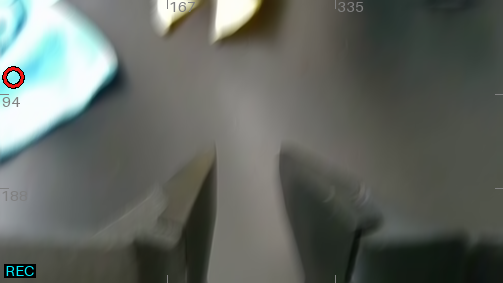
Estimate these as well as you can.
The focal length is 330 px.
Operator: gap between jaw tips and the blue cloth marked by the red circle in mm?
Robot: about 284mm
